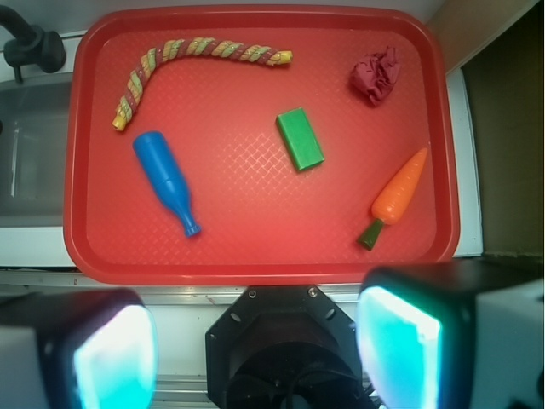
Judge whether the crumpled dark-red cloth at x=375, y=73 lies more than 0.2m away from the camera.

yes

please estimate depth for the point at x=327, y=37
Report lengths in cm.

31.1

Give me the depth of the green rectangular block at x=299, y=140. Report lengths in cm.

28.5

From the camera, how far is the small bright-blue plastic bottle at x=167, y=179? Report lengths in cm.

26.5

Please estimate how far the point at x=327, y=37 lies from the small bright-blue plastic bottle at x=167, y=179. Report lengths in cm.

23.9

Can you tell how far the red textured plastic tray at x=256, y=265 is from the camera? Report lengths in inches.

11.4

